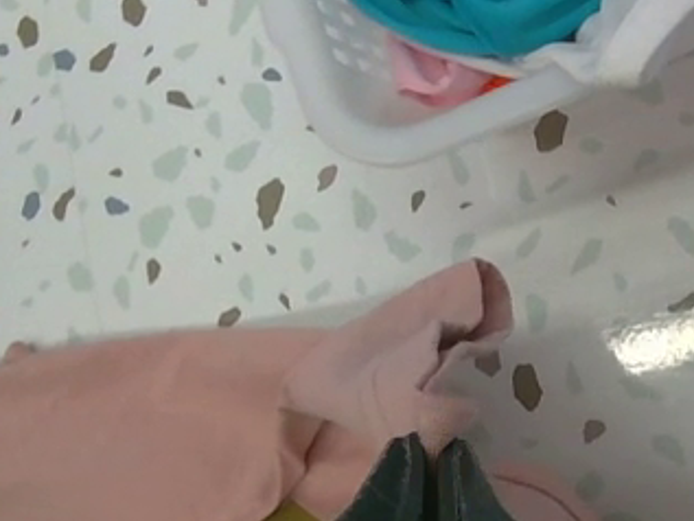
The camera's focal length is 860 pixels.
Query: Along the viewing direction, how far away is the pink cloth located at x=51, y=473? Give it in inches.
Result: 17.7in
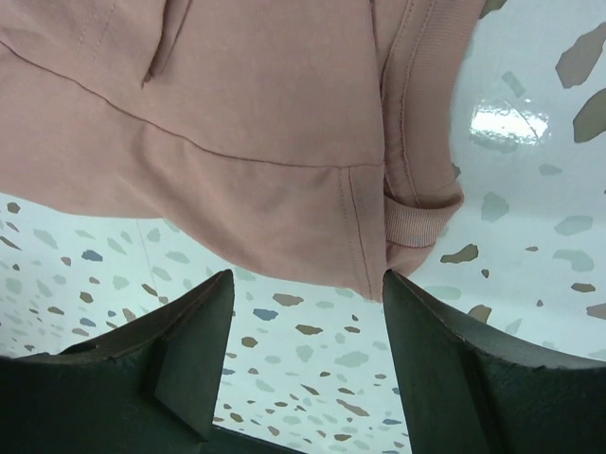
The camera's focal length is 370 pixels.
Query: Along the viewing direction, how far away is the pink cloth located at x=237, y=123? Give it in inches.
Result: 6.4in
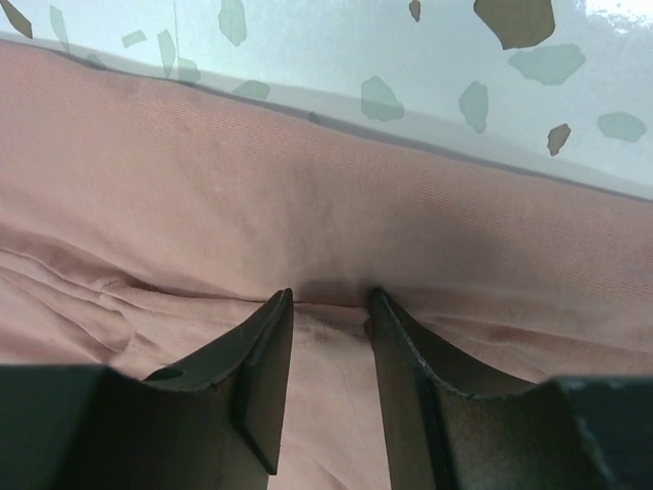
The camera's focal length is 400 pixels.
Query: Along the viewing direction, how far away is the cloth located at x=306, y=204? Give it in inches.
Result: 5.5in
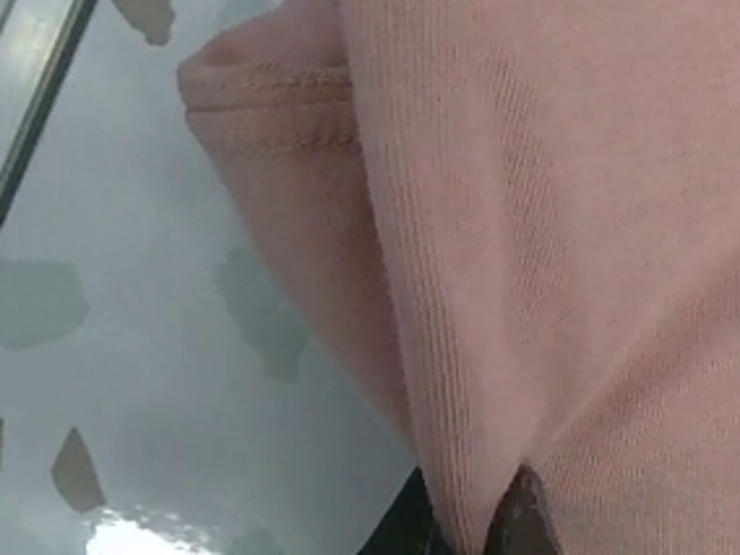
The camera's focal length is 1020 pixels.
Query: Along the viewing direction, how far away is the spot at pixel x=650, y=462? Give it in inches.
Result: 6.0in
